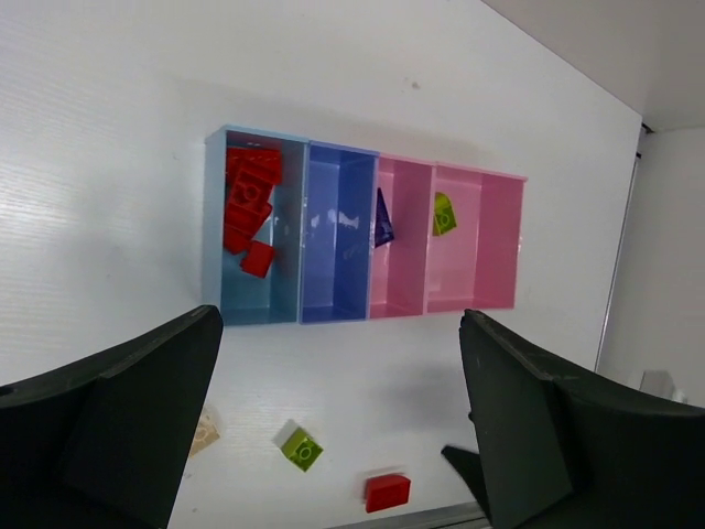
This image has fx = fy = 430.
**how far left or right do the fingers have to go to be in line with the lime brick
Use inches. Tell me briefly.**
It comes to 4.6 inches to the right.

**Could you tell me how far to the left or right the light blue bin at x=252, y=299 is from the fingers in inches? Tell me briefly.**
It comes to 3.8 inches to the left.

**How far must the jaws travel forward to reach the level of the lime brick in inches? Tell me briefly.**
The lime brick is 12.4 inches ahead.

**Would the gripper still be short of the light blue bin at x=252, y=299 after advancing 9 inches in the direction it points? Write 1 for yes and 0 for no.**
0

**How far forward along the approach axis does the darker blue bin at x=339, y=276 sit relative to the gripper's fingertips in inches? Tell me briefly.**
8.5 inches forward.

